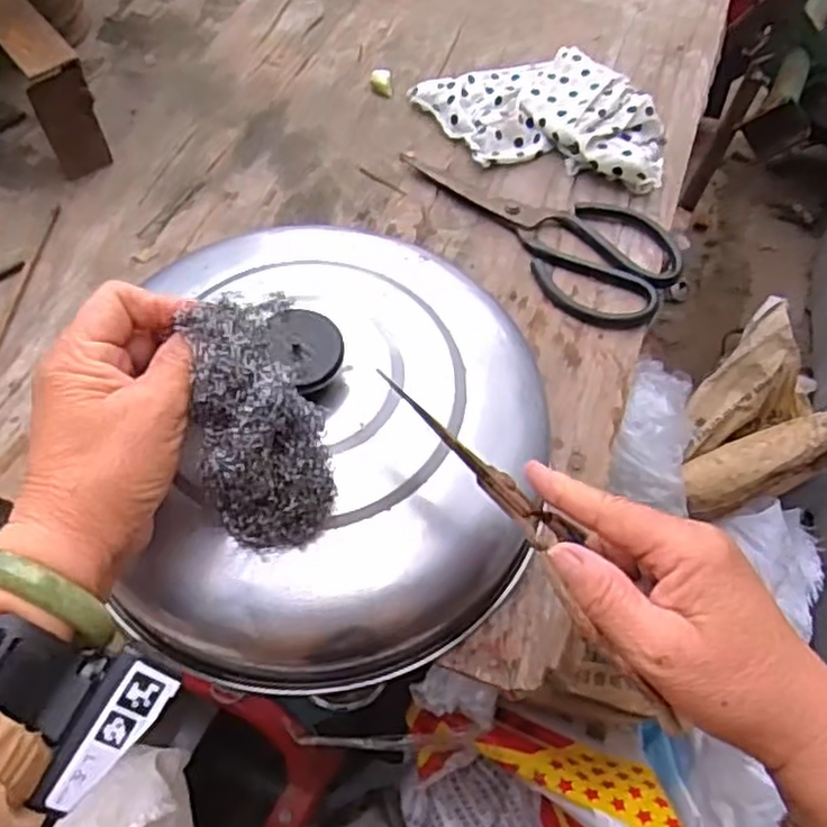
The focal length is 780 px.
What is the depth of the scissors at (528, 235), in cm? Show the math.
Opposite edges: (418, 173), (670, 235)
Real size parallel to the image plane ≈ 20.3 cm
Size in the image = sqrt((670 - 418)^2 + (235 - 173)^2) = 260 px
Depth = focal length * real size / size in the image = 780 * 20.3 / 260 = 60.9 cm
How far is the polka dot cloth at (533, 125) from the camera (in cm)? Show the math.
Opposite edges: (407, 92), (664, 138)
Real size parallel to the image plane ≈ 21.8 cm
Size in the image = sqrt((664 - 407)^2 + (138 - 92)^2) = 261 px
Depth = focal length * real size / size in the image = 780 * 21.8 / 261 = 65.1 cm
